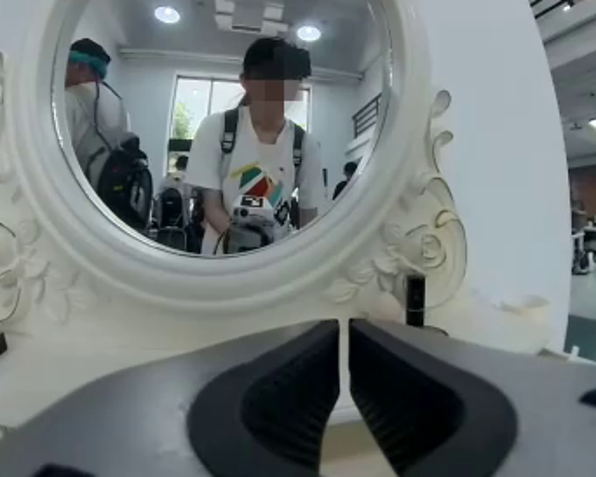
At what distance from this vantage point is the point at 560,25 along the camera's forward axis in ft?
3.86

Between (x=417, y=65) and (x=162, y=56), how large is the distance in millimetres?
334

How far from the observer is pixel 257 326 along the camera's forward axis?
290 mm

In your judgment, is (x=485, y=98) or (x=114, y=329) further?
(x=485, y=98)

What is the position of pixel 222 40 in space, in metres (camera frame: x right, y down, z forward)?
(-0.106, -0.246, 0.275)

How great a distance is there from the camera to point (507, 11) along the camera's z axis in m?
0.40

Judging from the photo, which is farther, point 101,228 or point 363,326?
point 101,228

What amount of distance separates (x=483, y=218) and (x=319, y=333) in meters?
0.41

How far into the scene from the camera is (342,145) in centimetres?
31.3

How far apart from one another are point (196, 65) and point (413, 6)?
0.33m

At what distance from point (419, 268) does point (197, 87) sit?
0.35 metres

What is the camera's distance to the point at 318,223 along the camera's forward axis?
287 mm

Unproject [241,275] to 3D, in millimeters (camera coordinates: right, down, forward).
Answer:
(-56, 37, 265)

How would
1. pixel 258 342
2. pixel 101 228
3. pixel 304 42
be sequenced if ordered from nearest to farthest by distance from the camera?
pixel 258 342 → pixel 101 228 → pixel 304 42

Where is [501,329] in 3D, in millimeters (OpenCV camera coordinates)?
(245, 126, 271)

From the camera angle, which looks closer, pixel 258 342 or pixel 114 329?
pixel 258 342

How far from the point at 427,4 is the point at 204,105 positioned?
0.42 m

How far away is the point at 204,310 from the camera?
0.26 m

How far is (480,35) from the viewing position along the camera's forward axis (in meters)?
0.36

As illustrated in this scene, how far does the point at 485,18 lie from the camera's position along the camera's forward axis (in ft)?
1.20

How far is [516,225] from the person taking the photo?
1.343 ft

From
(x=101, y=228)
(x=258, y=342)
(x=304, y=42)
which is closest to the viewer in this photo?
(x=258, y=342)

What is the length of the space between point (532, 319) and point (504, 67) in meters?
0.52
